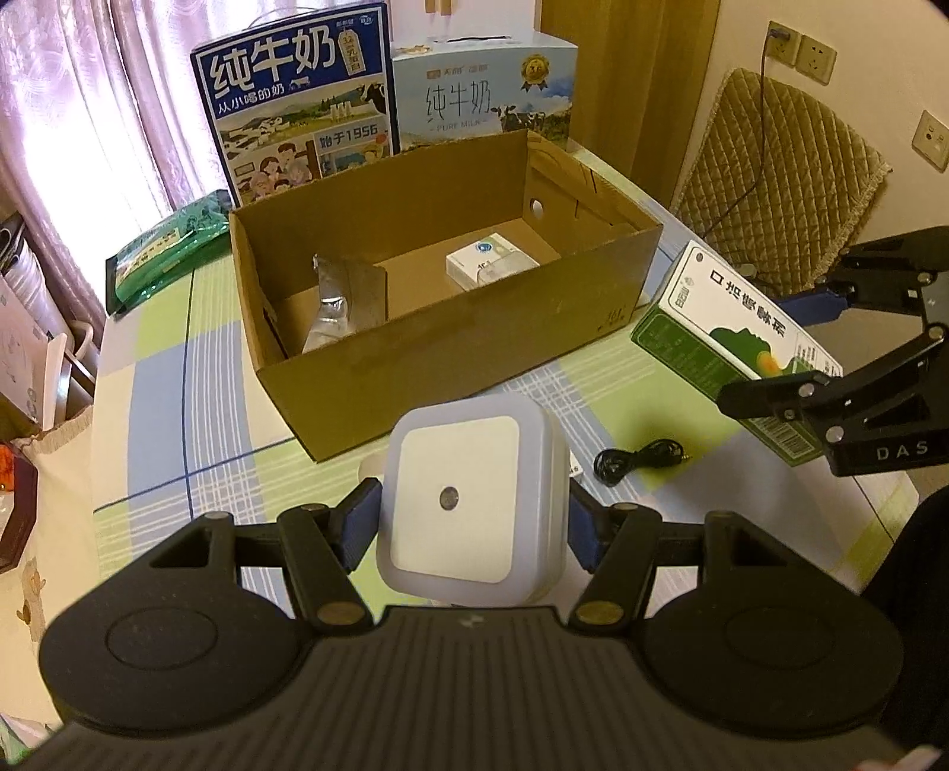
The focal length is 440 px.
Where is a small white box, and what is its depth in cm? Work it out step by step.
Position in the image: (487, 264)
Opposite edges: (446, 274), (519, 249)
Apparent span = sqrt((519 - 446)^2 + (274 - 249)^2) = 77 px
Real span: about 8.4 cm
Depth = focal length * real span / apparent span = 440 * 8.4 / 77 = 48.0 cm
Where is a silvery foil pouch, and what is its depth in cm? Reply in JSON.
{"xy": [333, 315], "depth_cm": 36.4}
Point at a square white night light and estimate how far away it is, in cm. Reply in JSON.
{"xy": [469, 505], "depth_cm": 12.3}
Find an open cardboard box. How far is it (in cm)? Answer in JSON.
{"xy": [416, 356], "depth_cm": 30.5}
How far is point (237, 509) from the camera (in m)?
0.32
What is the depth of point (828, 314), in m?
0.17
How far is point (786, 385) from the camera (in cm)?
14.5
